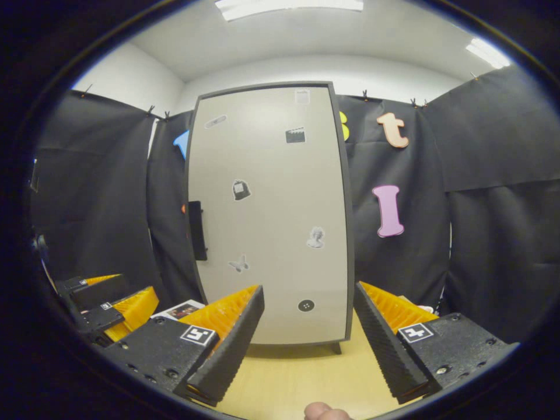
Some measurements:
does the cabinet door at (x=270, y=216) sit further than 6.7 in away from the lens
yes
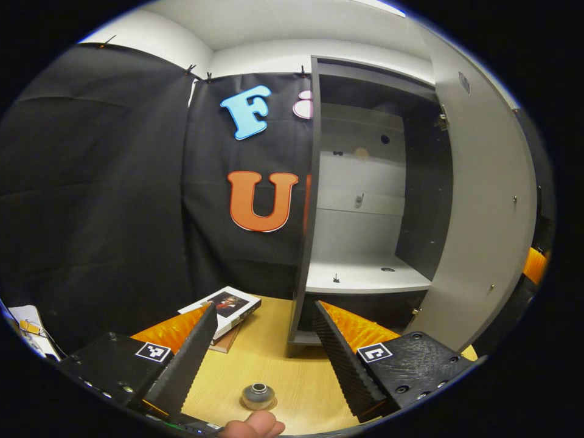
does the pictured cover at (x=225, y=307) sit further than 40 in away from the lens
no
